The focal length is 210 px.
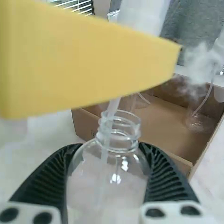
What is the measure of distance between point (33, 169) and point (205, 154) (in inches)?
8.33

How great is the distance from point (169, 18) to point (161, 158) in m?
0.416

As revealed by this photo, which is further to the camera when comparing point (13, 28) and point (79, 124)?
point (79, 124)

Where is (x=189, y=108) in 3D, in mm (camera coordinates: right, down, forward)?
(118, -5, 320)

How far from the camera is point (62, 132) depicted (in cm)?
30.6

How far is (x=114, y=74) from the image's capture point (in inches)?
2.44

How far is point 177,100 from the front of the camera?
336 mm

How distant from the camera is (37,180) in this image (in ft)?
0.288

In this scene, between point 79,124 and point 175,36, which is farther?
point 175,36

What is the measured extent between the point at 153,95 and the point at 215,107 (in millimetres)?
99

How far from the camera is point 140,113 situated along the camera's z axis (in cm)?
32.7

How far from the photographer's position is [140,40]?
68mm

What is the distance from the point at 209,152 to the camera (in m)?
0.264

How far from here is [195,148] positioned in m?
0.277

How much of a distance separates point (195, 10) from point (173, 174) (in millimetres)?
397

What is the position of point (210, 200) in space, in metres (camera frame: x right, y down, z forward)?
(0.101, 0.091, 0.216)

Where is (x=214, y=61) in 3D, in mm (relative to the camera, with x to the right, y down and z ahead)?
(116, -57, 239)

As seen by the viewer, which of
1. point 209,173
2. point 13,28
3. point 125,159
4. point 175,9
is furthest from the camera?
point 175,9

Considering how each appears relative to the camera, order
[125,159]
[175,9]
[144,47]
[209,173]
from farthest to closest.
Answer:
[175,9] → [209,173] → [125,159] → [144,47]

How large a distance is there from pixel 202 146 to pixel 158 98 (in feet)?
0.358

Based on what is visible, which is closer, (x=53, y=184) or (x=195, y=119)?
(x=53, y=184)

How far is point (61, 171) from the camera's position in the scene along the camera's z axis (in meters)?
0.097

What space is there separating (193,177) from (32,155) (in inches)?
7.81
